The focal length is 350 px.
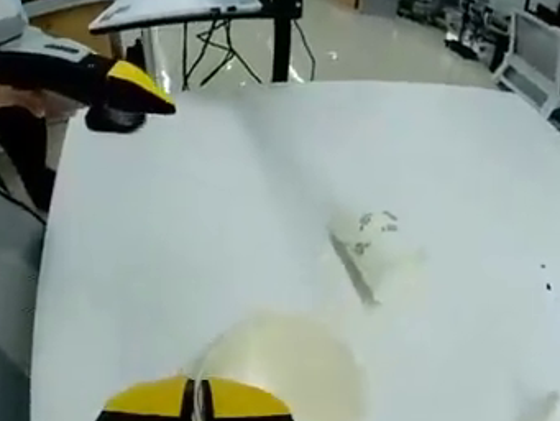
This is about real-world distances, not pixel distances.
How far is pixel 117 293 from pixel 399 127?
19.48 inches

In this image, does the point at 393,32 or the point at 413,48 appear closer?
the point at 413,48

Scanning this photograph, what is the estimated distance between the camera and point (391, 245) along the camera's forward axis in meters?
0.289

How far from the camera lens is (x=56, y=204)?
34.9 cm

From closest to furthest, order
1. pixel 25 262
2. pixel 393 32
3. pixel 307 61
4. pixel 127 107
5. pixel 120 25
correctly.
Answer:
pixel 127 107 < pixel 25 262 < pixel 120 25 < pixel 307 61 < pixel 393 32

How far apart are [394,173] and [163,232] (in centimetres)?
31.5

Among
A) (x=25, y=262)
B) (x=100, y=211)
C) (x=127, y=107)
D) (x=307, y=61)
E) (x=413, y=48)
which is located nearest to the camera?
(x=127, y=107)

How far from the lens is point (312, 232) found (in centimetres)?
36.8

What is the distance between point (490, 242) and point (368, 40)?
3566 millimetres

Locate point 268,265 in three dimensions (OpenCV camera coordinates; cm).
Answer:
(-1.0, 5.3, 33.1)

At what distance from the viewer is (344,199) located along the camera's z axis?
16.20 inches

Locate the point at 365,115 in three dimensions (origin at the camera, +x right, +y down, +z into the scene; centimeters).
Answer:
(15.0, -15.6, 56.2)

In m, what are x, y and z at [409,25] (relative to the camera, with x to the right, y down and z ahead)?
(2.060, -2.627, 4.321)

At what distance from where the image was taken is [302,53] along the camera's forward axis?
2.825 meters

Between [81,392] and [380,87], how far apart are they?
693 mm

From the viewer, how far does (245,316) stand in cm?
29.1

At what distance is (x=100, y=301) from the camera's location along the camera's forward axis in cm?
27.7

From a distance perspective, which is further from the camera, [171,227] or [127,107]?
[171,227]

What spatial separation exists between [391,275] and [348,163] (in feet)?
0.696

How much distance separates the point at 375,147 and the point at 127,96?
38.9cm

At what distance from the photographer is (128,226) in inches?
13.45

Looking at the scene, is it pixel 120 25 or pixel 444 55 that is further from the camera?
pixel 444 55

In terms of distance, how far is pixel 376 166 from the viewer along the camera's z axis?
466mm
